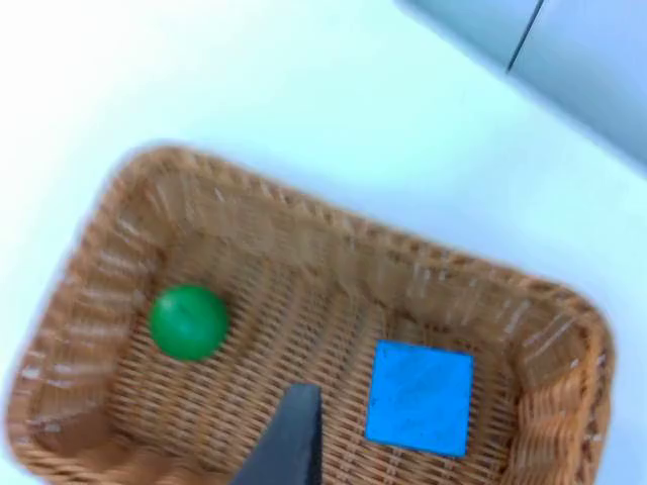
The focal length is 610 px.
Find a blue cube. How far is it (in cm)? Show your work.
Pixel: (422, 396)
Edge pixels: (414, 448), (428, 347)
Size in pixels = √((428 − 414)² + (448 − 347)²) = 102 px
Physical size ≈ 4.9 cm
Distance from the camera = focal length × physical size ÷ size in pixels = 610 × 4.9 ÷ 102 = 29.3 cm
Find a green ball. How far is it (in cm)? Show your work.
Pixel: (188, 321)
Edge pixels: (149, 322), (228, 322)
Size in pixels = 228 − 149 = 79 px
Physical size ≈ 4.3 cm
Distance from the camera = focal length × physical size ÷ size in pixels = 610 × 4.3 ÷ 79 = 33.2 cm
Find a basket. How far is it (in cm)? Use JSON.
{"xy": [545, 423], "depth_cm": 33.4}
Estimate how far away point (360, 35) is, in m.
0.424
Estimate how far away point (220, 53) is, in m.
0.424
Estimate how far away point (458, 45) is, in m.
0.420
